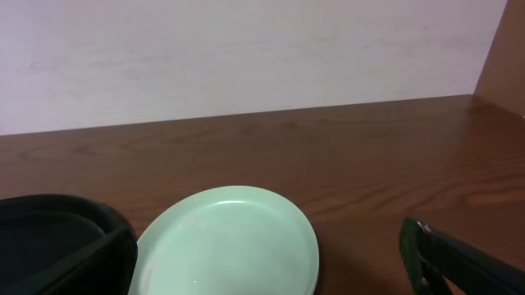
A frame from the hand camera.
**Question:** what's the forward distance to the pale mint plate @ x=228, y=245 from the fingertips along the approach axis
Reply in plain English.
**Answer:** Looks like 15.2 centimetres.

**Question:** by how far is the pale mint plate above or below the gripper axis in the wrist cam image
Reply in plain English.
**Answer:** Jog 15.3 centimetres down.

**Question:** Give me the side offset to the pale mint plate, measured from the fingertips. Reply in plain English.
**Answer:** That's 3.6 centimetres to the left.

